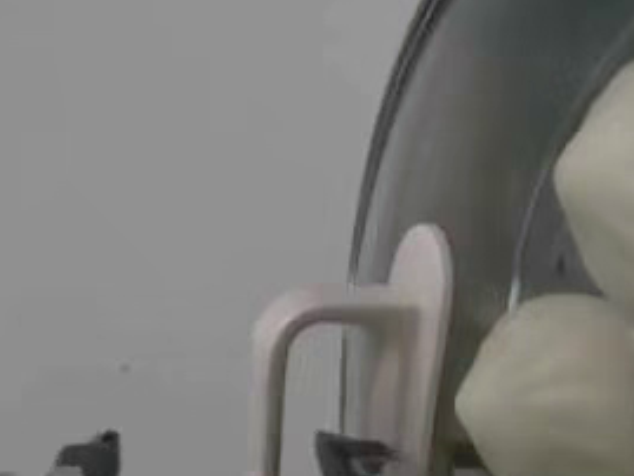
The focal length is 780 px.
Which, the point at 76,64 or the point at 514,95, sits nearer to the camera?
the point at 514,95

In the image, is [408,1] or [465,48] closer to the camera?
[465,48]

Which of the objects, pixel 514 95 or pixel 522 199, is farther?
pixel 522 199

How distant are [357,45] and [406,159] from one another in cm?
21.3

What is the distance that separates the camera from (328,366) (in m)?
0.52

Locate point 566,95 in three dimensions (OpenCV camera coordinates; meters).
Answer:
(0.089, -0.051, 0.303)

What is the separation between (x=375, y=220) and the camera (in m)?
0.34

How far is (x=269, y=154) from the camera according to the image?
505mm

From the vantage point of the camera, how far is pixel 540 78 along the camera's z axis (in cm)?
29.8

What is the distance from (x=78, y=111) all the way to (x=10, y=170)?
57 millimetres

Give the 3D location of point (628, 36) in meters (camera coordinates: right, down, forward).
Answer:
(0.099, -0.065, 0.276)

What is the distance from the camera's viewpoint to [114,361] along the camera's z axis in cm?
48.8

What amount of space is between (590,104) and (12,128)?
1.092ft

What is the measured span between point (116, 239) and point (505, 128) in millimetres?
267

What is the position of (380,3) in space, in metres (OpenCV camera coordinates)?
(0.038, -0.149, 0.516)

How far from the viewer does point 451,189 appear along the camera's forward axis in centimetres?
32.8

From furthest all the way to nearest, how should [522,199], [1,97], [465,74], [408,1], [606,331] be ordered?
[408,1], [1,97], [522,199], [465,74], [606,331]

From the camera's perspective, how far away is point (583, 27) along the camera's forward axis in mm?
280

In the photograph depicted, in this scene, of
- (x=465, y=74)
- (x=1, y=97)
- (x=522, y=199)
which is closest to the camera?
(x=465, y=74)

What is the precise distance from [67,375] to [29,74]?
194 millimetres

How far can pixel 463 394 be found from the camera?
0.29 m

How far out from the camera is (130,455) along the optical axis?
0.49 meters

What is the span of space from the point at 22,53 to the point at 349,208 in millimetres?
232
